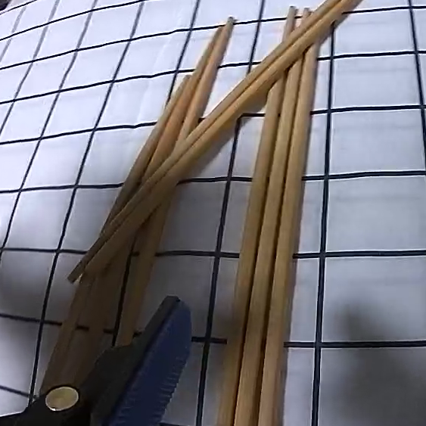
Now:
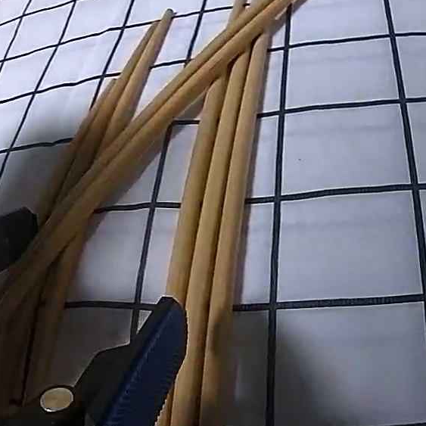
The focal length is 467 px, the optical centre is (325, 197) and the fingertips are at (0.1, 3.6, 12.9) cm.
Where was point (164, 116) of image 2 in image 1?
[237, 108]
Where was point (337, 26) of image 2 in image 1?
[372, 41]
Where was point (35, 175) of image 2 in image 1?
[123, 152]
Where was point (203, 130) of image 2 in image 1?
[268, 121]
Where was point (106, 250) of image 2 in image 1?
[191, 213]
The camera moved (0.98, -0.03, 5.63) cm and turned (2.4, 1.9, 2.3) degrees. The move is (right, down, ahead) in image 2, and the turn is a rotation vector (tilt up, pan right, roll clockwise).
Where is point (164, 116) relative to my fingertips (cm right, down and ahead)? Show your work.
Same point in image 1: (237, 108)
Lens distortion: too large to triangulate
Depth by eye ≈ 18.0 cm
Right of the camera ≈ -6.6 cm
Down from the camera ≈ -3.3 cm
Offset = (right, down, depth) - fingertips = (-6.6, -3.3, 18.0) - (0.1, 3.6, 12.9) = (-6.7, -6.9, 5.1) cm
Between the fingers? no
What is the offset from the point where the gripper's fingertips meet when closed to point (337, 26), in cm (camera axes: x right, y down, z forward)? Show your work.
Same point in image 1: (372, 41)
Lens distortion: small
Without the rotation = (372, 41) rotated by (-2.4, -1.9, -2.3) degrees = (350, 61)
Shift in y = 61 - 26 = 35 px
Pixels from centre = 61 - 197 = -136 px
Depth = (focal length × move down - pixels from centre × move ahead) / shift = (467 × (-0.03) - (-136) × 5.63) / 35 = (-14.01 - (-765.68)) / 35 = 751.67 / 35 = 21.5 cm
Right of the camera ≈ 0.6 cm
Down from the camera ≈ -8.3 cm
Offset = (right, down, depth) - fingertips = (0.6, -8.3, 21.5) - (0.1, 3.6, 12.9) = (0.5, -11.9, 8.6) cm
Between the fingers? no
